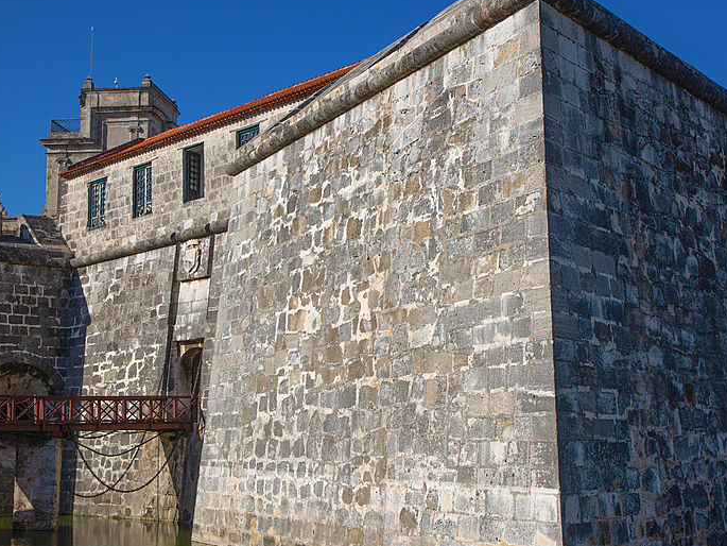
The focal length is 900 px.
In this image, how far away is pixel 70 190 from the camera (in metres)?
20.8

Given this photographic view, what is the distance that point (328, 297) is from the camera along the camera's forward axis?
1117 centimetres

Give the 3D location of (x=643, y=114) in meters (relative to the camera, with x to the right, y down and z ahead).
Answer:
(3.04, -1.73, 9.85)

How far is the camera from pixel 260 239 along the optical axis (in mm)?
13085

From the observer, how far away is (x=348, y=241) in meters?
10.9

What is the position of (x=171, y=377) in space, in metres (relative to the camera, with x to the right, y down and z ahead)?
(-3.68, 2.00, 17.12)

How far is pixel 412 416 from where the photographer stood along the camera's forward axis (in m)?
9.44

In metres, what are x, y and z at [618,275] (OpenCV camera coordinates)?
(2.48, 0.02, 8.85)

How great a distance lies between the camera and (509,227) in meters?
8.53

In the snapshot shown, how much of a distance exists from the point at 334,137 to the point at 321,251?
1.49 meters

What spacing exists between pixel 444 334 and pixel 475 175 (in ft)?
5.32

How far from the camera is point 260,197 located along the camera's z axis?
13.3 meters

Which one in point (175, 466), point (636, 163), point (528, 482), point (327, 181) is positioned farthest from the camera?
point (175, 466)

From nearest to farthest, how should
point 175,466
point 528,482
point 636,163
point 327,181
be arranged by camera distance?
point 528,482, point 636,163, point 327,181, point 175,466

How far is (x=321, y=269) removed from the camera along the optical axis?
1141 centimetres

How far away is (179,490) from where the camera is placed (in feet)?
53.4

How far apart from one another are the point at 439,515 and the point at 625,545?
1.74 meters

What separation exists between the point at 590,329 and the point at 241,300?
20.8 feet

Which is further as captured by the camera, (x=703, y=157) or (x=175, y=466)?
(x=175, y=466)

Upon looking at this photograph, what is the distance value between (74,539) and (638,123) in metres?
10.6

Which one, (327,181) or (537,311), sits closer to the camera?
(537,311)

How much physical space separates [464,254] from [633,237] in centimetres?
174

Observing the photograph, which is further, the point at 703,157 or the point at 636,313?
the point at 703,157
